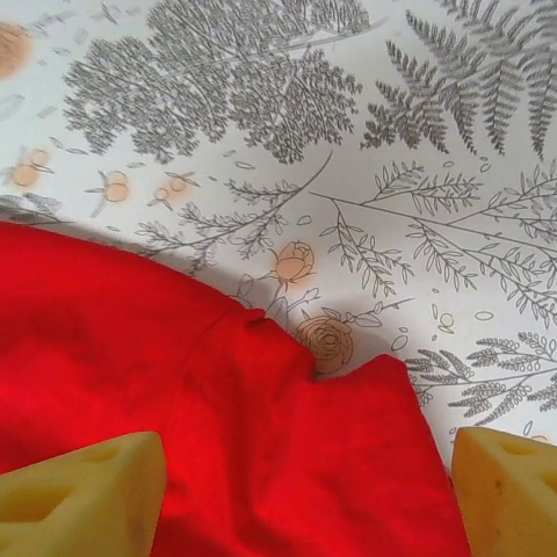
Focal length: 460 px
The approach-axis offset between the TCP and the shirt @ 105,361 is 8.8 centimeters.
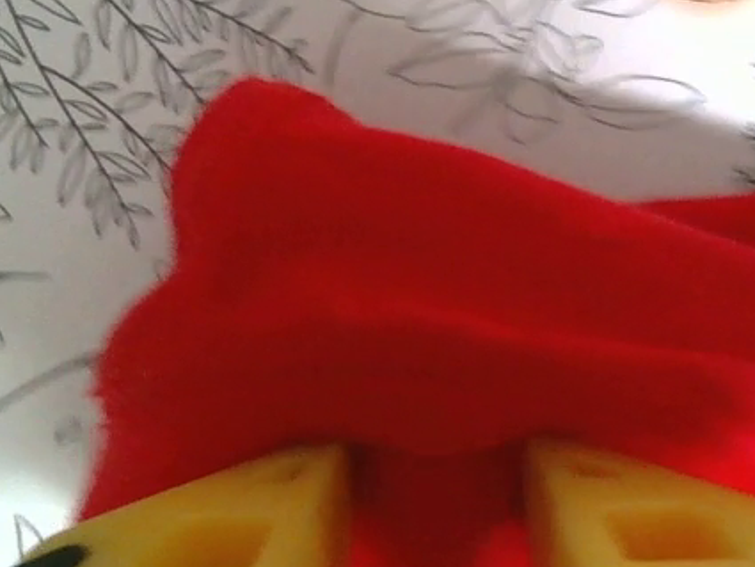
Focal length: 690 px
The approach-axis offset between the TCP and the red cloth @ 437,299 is 0.9 centimeters.
